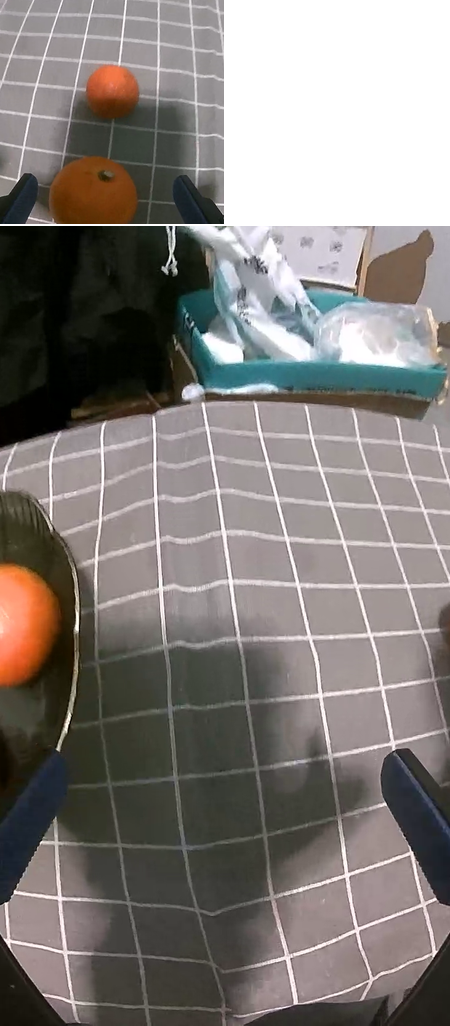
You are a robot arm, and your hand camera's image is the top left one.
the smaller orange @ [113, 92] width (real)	4.3 cm
